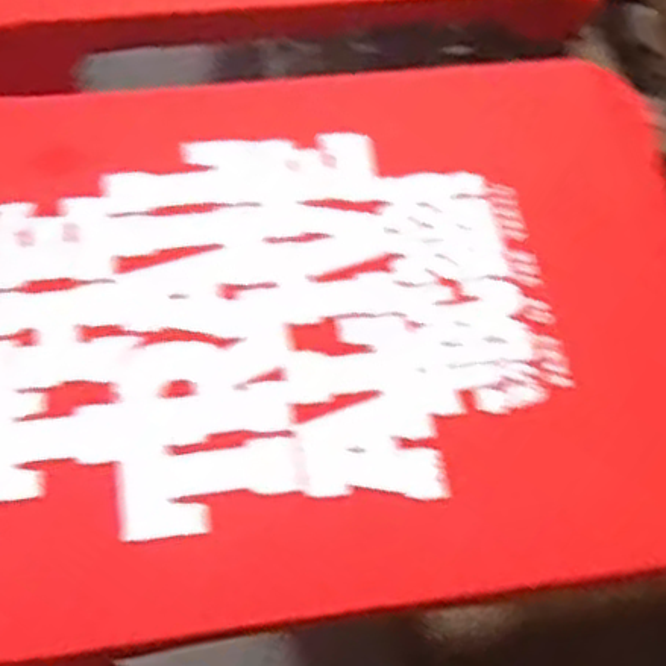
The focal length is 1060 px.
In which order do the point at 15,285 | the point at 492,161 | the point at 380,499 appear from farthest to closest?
the point at 492,161
the point at 15,285
the point at 380,499

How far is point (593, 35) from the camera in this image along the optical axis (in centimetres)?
89.8

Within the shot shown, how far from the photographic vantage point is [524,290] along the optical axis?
697 millimetres

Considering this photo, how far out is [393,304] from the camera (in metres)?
0.69

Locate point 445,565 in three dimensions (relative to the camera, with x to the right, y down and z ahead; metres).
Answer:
(0.063, 0.130, 0.599)

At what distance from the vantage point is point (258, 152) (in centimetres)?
74.7

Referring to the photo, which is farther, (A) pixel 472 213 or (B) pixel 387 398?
(A) pixel 472 213

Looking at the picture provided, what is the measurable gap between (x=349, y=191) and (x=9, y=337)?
247 mm

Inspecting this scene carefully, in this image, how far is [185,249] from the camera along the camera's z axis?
707mm

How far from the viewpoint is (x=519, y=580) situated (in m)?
0.60

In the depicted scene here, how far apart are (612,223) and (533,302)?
0.350ft

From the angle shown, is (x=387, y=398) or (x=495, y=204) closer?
(x=387, y=398)

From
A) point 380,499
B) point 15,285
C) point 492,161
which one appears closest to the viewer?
point 380,499

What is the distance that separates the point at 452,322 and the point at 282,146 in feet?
0.59

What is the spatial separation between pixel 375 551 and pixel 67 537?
0.17 m

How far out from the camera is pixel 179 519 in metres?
0.60

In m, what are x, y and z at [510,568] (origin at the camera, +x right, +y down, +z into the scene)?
(0.100, 0.132, 0.599)

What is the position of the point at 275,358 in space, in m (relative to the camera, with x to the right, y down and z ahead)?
(-0.036, 0.016, 0.663)

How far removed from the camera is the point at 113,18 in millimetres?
833

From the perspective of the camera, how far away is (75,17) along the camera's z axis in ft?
2.71

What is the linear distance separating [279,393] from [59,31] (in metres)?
0.37

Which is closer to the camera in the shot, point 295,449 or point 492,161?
point 295,449

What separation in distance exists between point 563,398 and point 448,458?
3.39 inches
